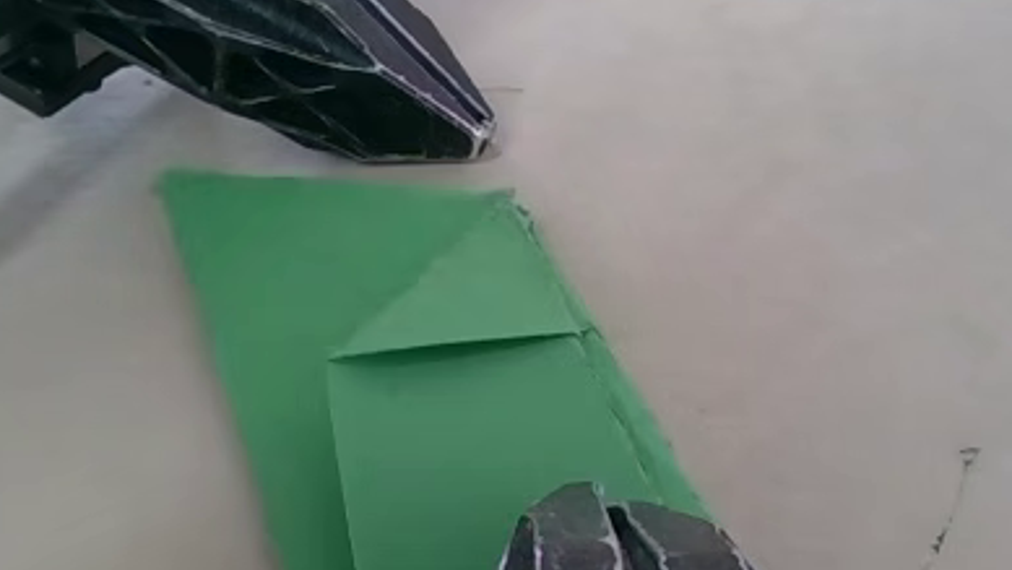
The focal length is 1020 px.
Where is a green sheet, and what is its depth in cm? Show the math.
Location: (420, 381)
Opposite edges: (271, 528), (637, 400)
Size in pixels = √((637 − 271)² + (528 − 400)²) = 388 px
Physical size ≈ 4.5 cm
Distance = focal length × physical size ÷ size in pixels = 1020 × 4.5 ÷ 388 = 11.8 cm
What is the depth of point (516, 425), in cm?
11.9
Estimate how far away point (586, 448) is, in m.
0.115
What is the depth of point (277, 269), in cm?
14.3
